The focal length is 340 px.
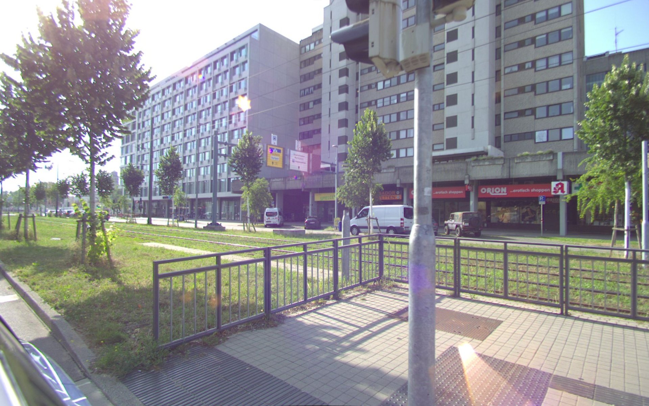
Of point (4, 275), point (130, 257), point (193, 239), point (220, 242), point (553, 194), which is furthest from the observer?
point (553, 194)

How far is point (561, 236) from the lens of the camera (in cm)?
2815

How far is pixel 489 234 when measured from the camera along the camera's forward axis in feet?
101

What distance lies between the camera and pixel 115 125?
28.2 ft

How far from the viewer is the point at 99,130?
7987 mm

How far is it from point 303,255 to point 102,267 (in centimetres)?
567

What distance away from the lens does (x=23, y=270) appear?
752cm

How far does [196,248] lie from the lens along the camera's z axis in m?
13.6

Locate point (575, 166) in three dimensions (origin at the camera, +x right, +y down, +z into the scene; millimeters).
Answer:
(20084, -2709, 26412)

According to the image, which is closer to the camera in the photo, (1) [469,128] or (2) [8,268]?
(2) [8,268]

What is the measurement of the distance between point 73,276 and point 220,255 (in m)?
4.27

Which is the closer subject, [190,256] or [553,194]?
[190,256]

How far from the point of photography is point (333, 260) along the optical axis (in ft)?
35.2

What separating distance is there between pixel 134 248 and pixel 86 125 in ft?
19.9

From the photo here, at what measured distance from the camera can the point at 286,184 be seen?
159 feet

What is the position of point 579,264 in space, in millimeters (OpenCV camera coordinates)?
(7851, 1838, 10186)

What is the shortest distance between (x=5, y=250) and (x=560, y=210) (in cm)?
4019

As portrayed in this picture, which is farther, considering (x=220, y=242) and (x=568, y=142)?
(x=568, y=142)

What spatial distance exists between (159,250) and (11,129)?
9164mm

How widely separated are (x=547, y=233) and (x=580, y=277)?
92.2 feet

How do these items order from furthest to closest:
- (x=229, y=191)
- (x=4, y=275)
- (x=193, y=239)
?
(x=229, y=191), (x=193, y=239), (x=4, y=275)

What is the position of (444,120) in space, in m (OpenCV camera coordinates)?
(0.75, -0.47, 2.02)

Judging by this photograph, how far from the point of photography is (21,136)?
47.6 feet
